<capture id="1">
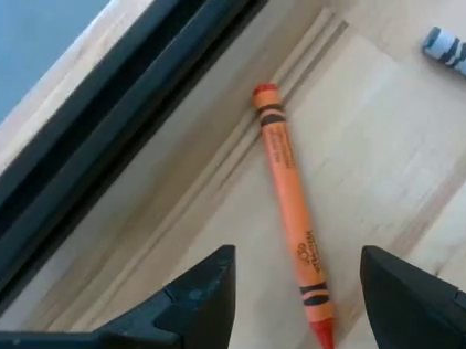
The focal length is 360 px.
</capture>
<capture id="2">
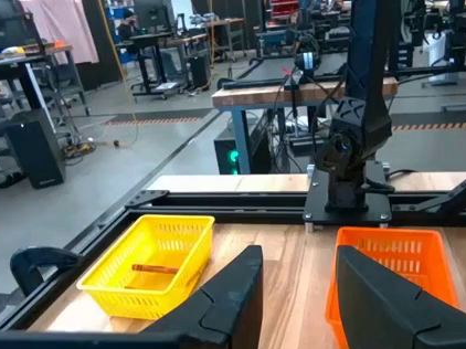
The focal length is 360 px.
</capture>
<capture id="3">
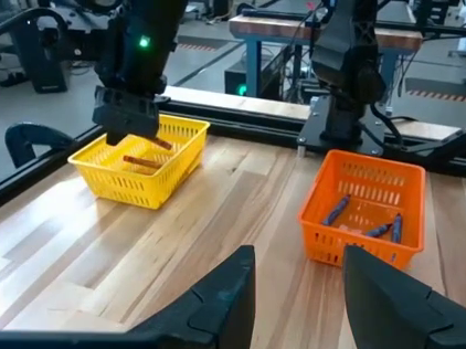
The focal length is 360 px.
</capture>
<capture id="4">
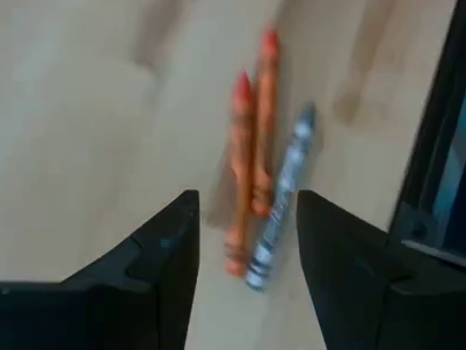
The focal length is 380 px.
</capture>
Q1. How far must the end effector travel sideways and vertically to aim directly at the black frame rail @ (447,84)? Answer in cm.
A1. 11.6cm right, 1.7cm up.

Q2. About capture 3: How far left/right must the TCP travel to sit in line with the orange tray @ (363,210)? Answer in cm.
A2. 10.2cm right.

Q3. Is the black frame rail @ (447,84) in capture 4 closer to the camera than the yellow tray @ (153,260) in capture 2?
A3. Yes.

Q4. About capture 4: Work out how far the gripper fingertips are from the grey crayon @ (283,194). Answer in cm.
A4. 6.8cm.

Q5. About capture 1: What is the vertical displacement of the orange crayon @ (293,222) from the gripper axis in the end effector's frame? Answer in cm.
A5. 1.0cm up.

